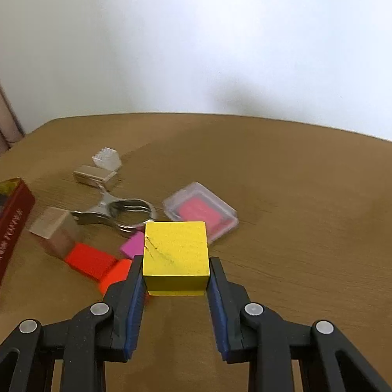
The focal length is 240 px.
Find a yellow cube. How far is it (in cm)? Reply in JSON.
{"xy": [176, 249], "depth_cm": 11.6}
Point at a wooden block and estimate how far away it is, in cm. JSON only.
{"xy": [57, 230], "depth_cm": 25.9}
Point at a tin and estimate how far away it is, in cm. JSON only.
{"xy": [6, 238], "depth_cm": 30.2}
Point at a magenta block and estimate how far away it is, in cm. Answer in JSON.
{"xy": [133, 246], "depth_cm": 25.1}
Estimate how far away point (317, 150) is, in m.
0.345
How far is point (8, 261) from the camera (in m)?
0.299
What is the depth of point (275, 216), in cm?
27.8
